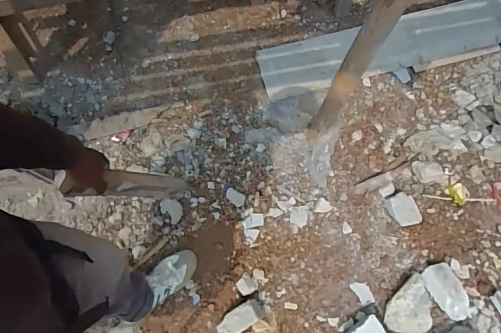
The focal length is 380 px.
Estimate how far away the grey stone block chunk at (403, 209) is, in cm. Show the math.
Endpoints: (396, 193), (412, 225)
Real size ≈ 12.7 cm
Apparent size = √((412 − 396)² + (225 − 193)²) = 36 px
Distance = focal length × real size ÷ apparent size = 380 × 12.7 ÷ 36 = 134.1 cm
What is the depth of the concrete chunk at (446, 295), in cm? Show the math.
Endpoints: (428, 266), (467, 317)
Real size ≈ 20.2 cm
Apparent size = √((467 − 428)² + (317 − 266)²) = 64 px
Distance = focal length × real size ÷ apparent size = 380 × 20.2 ÷ 64 = 119.9 cm
